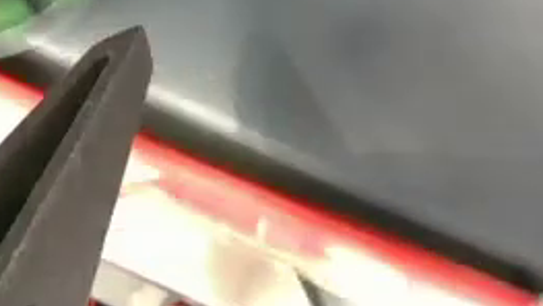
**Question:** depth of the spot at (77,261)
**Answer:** 99 mm

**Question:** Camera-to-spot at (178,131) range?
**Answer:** 164 mm

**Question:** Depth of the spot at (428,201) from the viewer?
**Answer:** 151 mm

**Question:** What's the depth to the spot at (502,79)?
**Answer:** 147 mm

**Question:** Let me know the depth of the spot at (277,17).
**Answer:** 158 mm

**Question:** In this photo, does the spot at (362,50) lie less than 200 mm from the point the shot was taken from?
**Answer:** yes

